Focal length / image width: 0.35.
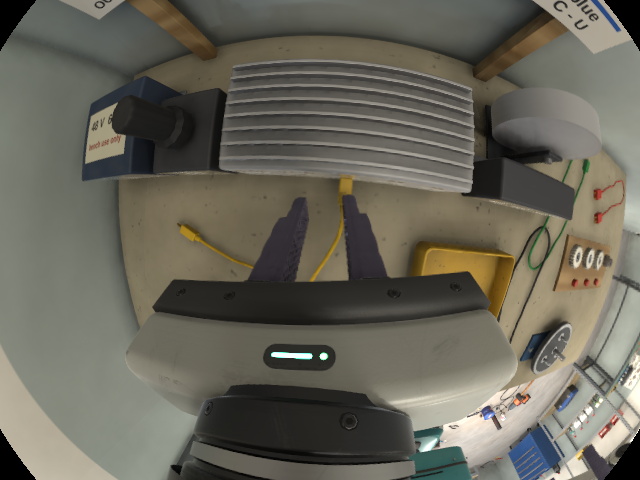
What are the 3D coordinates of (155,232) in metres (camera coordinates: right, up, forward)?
(-0.266, 0.012, 0.294)

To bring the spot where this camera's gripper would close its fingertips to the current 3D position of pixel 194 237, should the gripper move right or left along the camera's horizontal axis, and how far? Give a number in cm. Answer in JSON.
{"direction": "left", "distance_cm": 17.9}

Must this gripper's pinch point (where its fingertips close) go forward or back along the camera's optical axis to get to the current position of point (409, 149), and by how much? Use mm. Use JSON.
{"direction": "back", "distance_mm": 39}

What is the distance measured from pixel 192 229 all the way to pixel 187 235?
1.1 centimetres

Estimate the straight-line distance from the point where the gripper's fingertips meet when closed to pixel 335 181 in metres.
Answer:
0.068

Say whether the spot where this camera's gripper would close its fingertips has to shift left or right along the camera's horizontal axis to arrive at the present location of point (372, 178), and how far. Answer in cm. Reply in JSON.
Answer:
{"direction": "right", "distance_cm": 4.2}

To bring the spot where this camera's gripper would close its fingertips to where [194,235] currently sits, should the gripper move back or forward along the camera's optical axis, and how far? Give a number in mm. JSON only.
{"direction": "forward", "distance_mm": 70}

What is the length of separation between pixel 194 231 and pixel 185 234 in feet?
0.048

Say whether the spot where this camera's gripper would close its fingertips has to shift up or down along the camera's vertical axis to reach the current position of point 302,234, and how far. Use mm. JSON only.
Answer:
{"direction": "down", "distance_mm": 26}

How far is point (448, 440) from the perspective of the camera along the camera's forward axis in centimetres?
148.9

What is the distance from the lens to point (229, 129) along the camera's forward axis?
166 millimetres

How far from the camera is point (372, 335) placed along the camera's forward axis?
0.186 ft

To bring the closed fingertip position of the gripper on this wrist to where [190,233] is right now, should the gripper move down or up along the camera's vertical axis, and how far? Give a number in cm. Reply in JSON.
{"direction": "down", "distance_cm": 2.1}

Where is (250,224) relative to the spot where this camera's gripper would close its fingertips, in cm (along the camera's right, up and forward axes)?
(-9.5, -1.0, 7.3)

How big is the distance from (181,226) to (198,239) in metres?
0.033

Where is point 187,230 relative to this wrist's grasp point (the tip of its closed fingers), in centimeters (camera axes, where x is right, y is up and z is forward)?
(-19.0, -1.7, 6.8)

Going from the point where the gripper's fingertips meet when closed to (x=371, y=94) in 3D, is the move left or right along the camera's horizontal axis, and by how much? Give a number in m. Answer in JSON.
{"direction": "right", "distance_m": 0.039}

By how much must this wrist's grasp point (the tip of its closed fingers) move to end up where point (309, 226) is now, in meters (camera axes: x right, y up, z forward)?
(-0.018, -0.013, 0.068)

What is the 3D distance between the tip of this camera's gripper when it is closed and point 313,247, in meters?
0.084

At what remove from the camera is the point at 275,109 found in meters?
0.168
